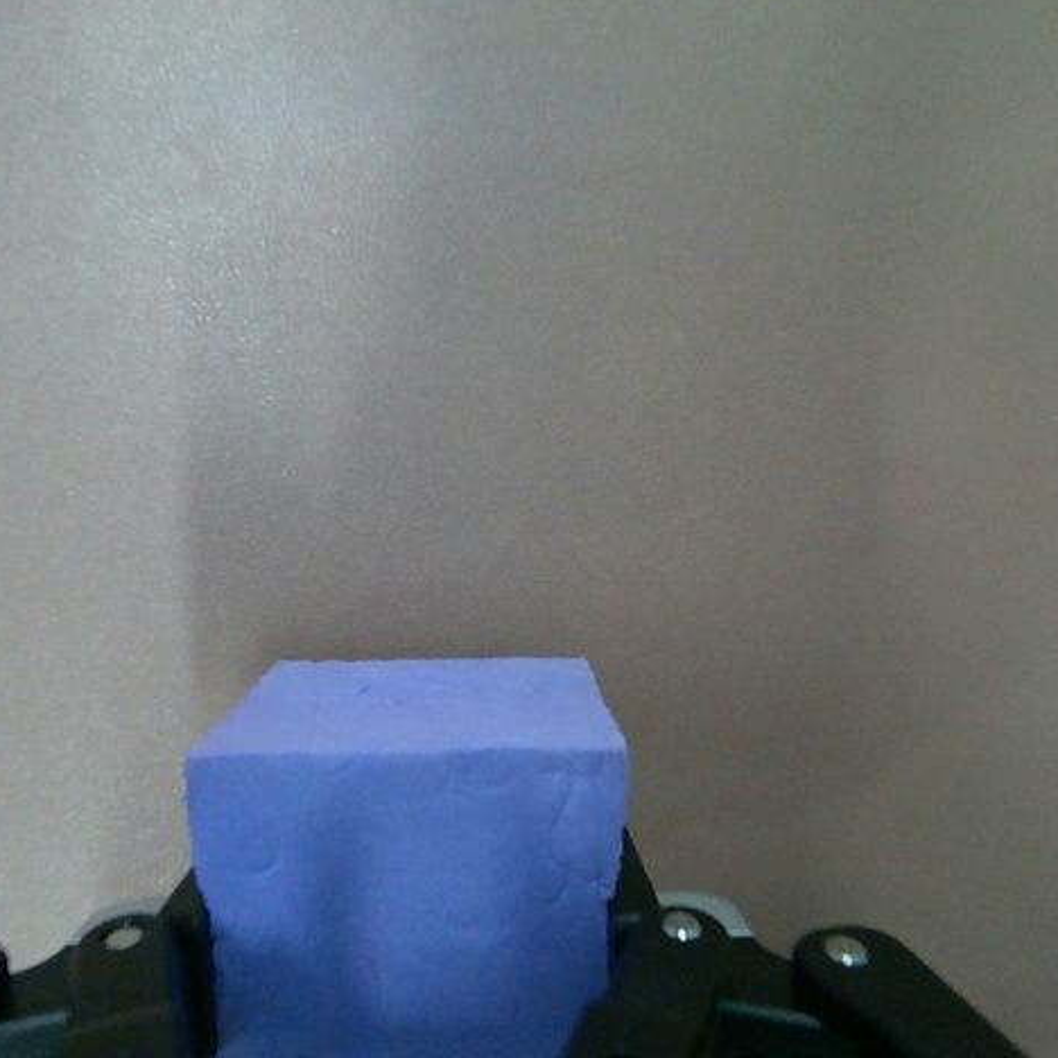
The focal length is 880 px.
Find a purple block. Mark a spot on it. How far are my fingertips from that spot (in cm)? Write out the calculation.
Where the fingertips would meet: at (426, 837), depth: about 16.4 cm
Purple block: at (405, 826), depth: about 12.1 cm
Forward = object depth - fingertip depth = 12.1 - 16.4 = -4.3 cm
Right of the fingertips: about 0.0 cm
Down from the fingertips: about -1.7 cm
Straight-line distance = sqrt(forward^2 + right^2 + down^2) = sqrt((-4.3)^2 + 0.0^2 + (-1.7)^2) = 4.6 cm
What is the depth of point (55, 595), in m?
0.176
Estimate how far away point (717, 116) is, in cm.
18.3
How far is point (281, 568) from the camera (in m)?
0.181
